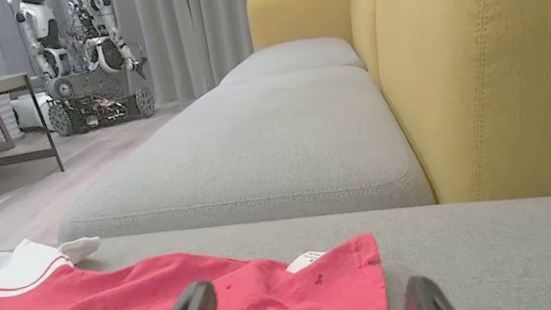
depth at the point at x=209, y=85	393.3 centimetres
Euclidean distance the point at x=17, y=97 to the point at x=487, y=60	361.2 centimetres
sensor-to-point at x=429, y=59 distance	69.7 centimetres
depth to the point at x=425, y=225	39.4 centimetres
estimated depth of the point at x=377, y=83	146.8 centimetres
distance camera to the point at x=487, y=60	52.9 centimetres
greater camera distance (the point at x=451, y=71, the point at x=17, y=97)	the point at x=17, y=97
